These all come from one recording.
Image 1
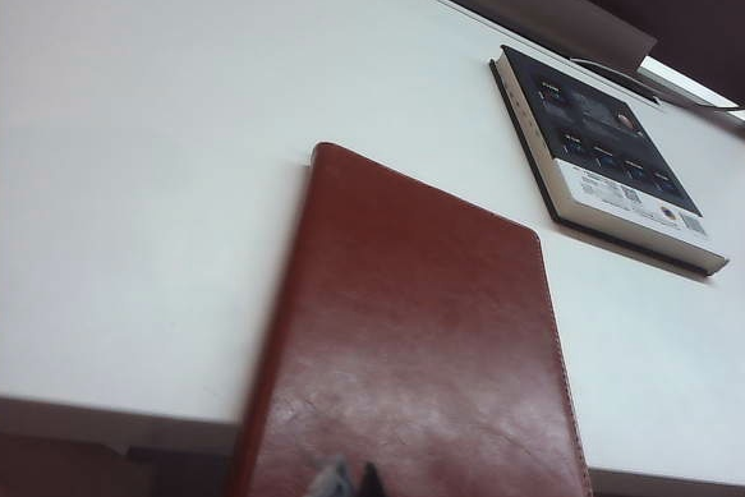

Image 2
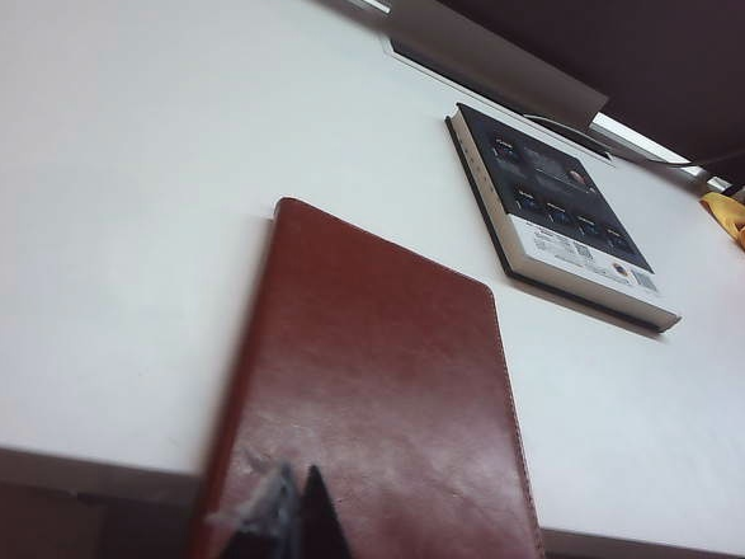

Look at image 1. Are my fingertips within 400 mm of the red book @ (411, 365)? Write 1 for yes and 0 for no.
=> 1
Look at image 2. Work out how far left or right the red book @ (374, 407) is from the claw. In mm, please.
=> right: 18
